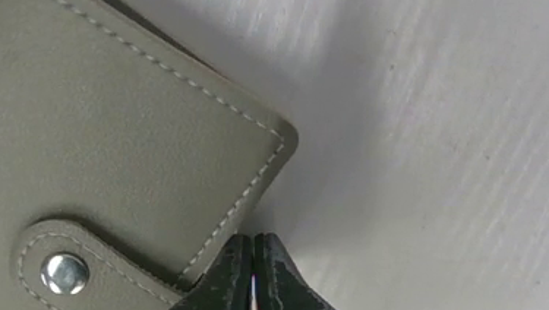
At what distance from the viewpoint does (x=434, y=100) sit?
139 mm

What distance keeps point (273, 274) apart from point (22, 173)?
5.6 cm

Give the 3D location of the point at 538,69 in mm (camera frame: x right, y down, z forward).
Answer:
(56, -18, 136)

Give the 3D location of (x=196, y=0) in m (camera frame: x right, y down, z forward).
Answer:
(-0.016, -0.032, 0.131)

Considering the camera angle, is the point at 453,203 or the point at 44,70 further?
the point at 453,203

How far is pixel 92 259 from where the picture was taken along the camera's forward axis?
13.1 centimetres

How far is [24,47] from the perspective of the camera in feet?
0.393

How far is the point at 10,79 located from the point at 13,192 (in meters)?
0.023

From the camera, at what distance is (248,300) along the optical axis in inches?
4.15

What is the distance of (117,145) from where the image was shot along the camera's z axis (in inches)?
4.94

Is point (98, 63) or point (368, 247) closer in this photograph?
point (98, 63)

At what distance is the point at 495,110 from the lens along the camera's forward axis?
140 millimetres

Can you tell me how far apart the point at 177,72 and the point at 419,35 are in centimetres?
5.1

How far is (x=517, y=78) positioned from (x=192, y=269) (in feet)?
0.264

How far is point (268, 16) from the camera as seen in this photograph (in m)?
0.132

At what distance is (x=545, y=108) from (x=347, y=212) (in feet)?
0.161

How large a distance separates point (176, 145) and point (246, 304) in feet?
0.123

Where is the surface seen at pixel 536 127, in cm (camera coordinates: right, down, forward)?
(5.8, -0.6, 14.1)

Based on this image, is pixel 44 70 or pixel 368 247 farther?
pixel 368 247

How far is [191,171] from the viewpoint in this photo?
12.7 cm

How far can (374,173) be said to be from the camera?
0.476 ft
